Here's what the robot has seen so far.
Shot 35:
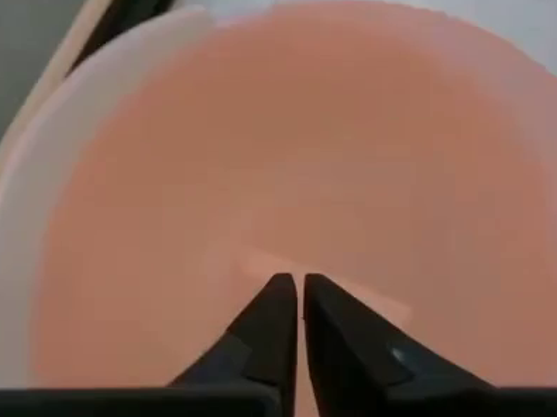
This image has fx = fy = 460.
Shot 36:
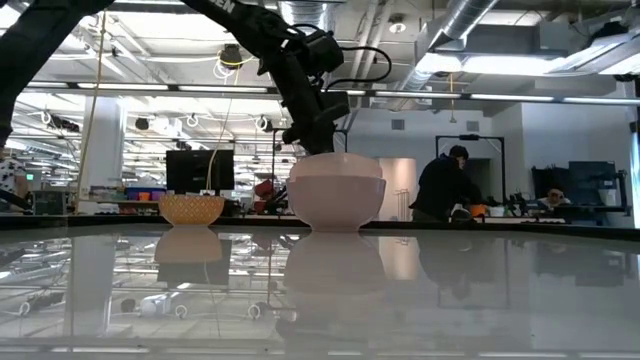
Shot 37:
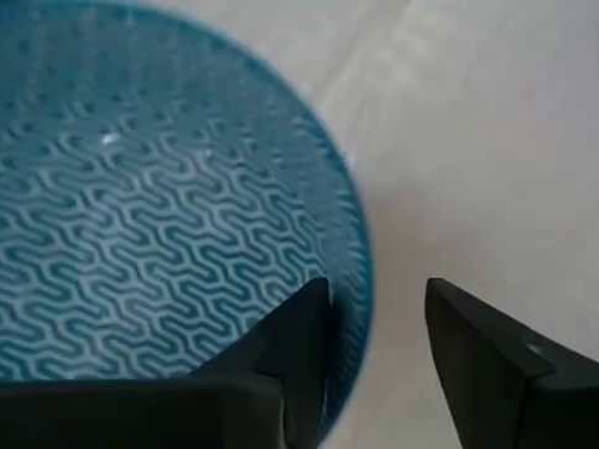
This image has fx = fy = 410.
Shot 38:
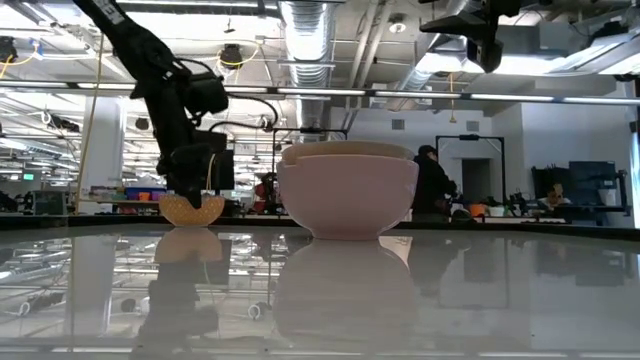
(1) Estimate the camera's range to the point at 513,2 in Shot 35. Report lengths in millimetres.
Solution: 238
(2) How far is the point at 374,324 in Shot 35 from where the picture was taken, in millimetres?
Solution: 78
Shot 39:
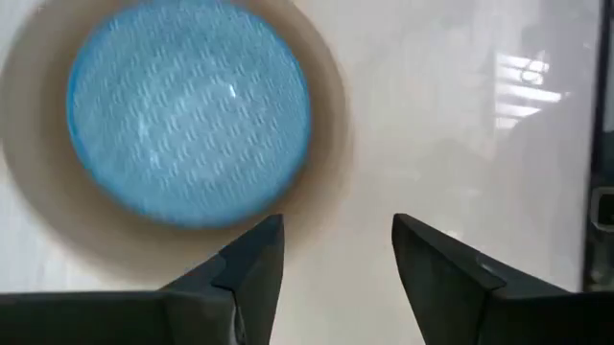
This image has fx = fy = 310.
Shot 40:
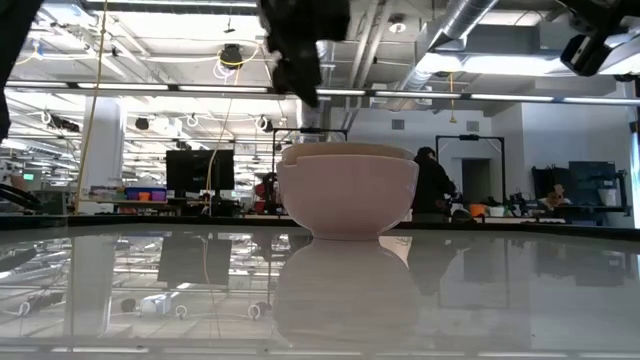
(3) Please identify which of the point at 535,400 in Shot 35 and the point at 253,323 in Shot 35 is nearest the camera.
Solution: point at 535,400 in Shot 35
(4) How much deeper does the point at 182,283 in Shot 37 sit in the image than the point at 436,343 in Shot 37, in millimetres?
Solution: 30
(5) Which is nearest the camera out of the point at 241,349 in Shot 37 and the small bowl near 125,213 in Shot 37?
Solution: point at 241,349 in Shot 37
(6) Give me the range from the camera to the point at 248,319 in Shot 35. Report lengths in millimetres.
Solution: 79
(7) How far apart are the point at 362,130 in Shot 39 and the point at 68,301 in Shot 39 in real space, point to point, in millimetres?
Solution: 258
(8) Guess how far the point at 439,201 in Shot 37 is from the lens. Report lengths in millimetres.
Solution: 132
